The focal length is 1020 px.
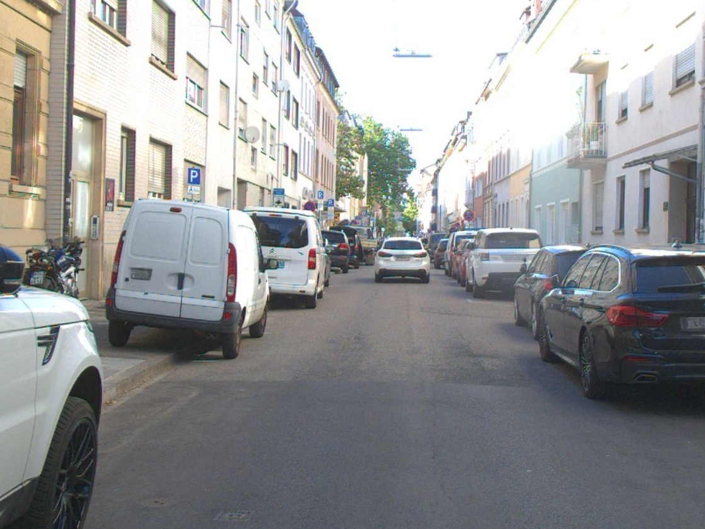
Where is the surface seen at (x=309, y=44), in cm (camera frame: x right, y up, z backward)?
(-273, 1334, -6473)

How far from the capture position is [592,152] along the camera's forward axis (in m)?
29.8

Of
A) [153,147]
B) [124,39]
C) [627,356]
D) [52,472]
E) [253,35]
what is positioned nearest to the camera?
[52,472]

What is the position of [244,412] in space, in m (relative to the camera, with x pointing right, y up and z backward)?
(-0.94, -1.22, -8.95)

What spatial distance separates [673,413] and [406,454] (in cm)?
326

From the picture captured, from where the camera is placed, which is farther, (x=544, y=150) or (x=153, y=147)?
(x=544, y=150)

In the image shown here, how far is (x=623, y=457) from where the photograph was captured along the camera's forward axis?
7.26 m

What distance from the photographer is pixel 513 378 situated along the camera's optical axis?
11.2 meters

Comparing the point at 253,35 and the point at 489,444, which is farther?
the point at 253,35

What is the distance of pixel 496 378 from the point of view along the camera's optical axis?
11.2m

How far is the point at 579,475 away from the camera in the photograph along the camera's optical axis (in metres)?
6.67

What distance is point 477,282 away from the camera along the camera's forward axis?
26.1 metres

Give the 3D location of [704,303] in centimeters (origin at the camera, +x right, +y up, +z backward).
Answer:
(321, -33, -919)

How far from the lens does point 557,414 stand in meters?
8.99

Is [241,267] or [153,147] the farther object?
[153,147]

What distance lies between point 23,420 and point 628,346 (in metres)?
6.48

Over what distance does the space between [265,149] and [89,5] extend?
26741 mm

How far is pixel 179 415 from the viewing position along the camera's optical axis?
876cm

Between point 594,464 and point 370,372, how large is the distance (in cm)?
454

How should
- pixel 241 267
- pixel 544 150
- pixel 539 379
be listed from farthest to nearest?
pixel 544 150 > pixel 241 267 > pixel 539 379

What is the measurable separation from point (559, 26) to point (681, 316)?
32.5 m

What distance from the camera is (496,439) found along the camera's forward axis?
7786mm

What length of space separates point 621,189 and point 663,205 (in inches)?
207
